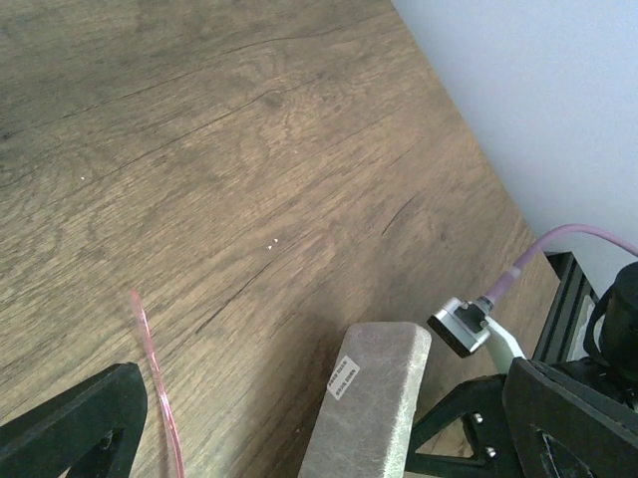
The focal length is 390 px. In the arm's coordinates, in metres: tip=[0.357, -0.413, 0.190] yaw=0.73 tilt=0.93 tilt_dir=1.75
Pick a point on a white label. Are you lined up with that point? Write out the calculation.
White label: at (346, 368)
Spot straight below the gripper: (158, 376)
Offset right in the image ≈ 0.117 m
Offset up in the image ≈ 0.004 m
Image right, in the arm's axes = (cos(yaw), sin(yaw)) = (cos(0.73), sin(0.73)) = (0.745, 0.667)
Image up, in the arm's axes = (-sin(yaw), cos(yaw)) = (-0.667, 0.745)
Move = offset right · image right + offset up · image up = 0.117 · (0.745, 0.667) + 0.004 · (-0.667, 0.745) = (0.084, 0.081) m
Goal = tip + move = (0.357, -0.413) + (0.084, 0.081) = (0.441, -0.332) m
Distance to move = √(0.084² + 0.081²) = 0.117 m
Lined up (within 0.02 m)? 0.117 ≥ 0.02, so no
